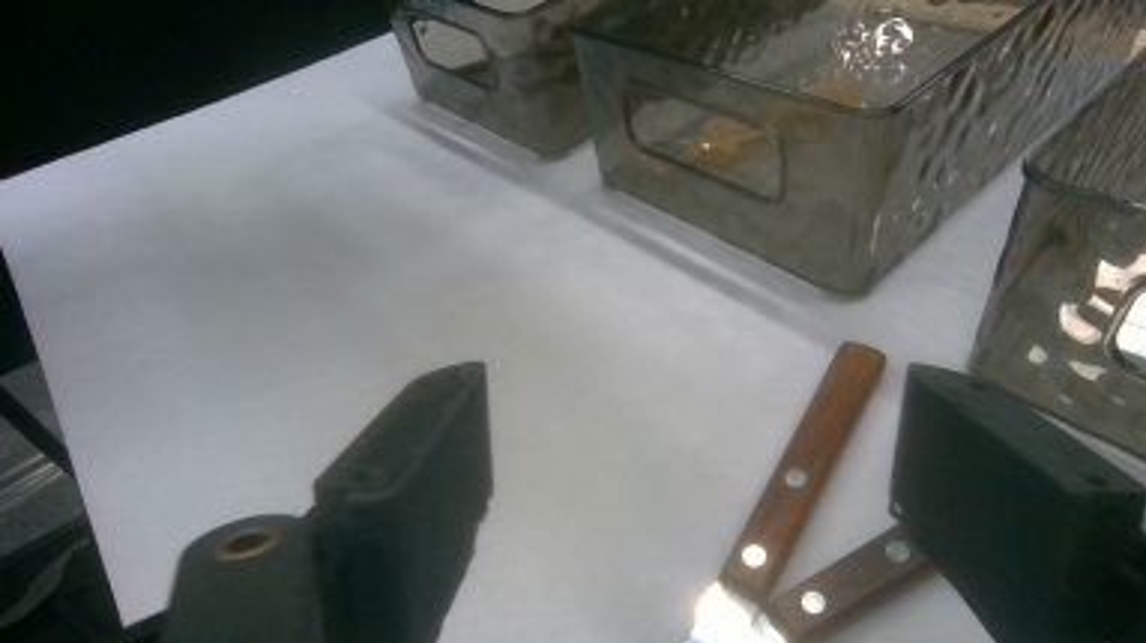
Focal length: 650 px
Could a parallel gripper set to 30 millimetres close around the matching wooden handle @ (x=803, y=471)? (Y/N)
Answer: Y
